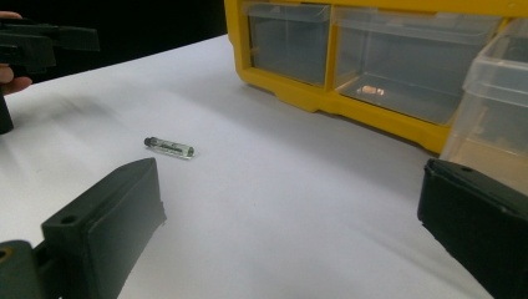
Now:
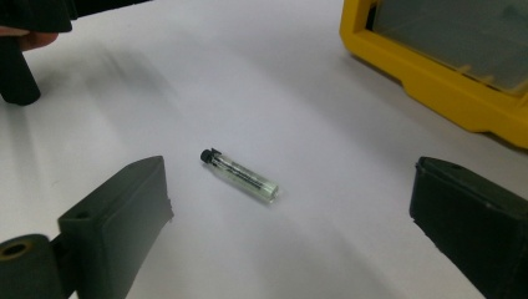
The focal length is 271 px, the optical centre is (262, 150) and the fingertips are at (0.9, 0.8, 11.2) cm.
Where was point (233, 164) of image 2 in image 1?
[165, 142]
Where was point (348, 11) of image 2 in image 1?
[237, 57]
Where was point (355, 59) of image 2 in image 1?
[249, 86]
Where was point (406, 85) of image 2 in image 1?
[277, 94]
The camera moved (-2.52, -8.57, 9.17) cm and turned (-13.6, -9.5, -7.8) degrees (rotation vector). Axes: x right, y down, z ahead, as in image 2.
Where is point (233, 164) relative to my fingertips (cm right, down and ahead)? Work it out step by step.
Match in image 1: (165, 142)
Lens distortion: small
Corrected for the turn = (165, 142) rotated by (13.6, 9.5, 7.8) degrees = (217, 68)
Parallax in y = 68 − 164 = -96 px
Pixels from centre = 68 − 150 = -82 px
Depth = (focal length × move down − pixels from centre × move ahead) / parallax = (271 × (-8.57) − (-82) × 9.17) / (-96) = (-2322.47 − (-751.94)) / (-96) = -1570.53 / (-96) = 16.4 cm
Right of the camera = (x − centre x) × depth / focal length = (233 − 262) × 16.4 / 271 = -1.8 cm
Down from the camera = (y − centre y) × depth / focal length = (164 − 150) × 16.4 / 271 = 0.8 cm
From the fingertips = (right, down, depth) − fingertips = (-1.8, 0.8, 16.4) − (0.9, 0.8, 11.2) = (-2.7, 0.0, 5.2) cm
Between the fingers? no
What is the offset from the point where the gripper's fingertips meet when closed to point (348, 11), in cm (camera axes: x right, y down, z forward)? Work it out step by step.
Match in image 1: (237, 57)
Lens distortion: small
Corrected for the turn = (237, 57) rotated by (13.6, 9.5, 7.8) degrees = (301, -23)
Parallax in x = 301 − 348 = -47 px
Pixels from centre = 301 − 262 = 39 px
Depth = (focal length × move right − pixels from centre × move ahead) / parallax = (271 × (-2.52) − 39 × 9.17) / (-47) = (-682.92 − 357.63) / (-47) = -1040.55 / (-47) = 22.1 cm
Right of the camera = (x − centre x) × depth / focal length = (348 − 262) × 22.1 / 271 = 7.0 cm
Down from the camera = (y − centre y) × depth / focal length = (11 − 150) × 22.1 / 271 = -11.3 cm
From the fingertips = (right, down, depth) − fingertips = (7.0, -11.3, 22.1) − (0.9, 0.8, 11.2) = (6.1, -12.1, 10.9) cm
Between the fingers? no
